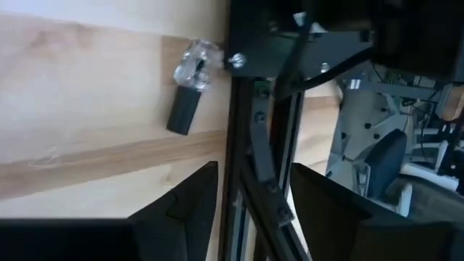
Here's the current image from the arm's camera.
Measured left/right from the fingertips, the dark cap near (187, 86) sits 0.04 m to the left.
To point straight at the dark cap near (187, 86), the robot's hand shifts in its camera picture up.
The approach-axis offset between the TCP and the dark cap near (187, 86) is 0.06 m.
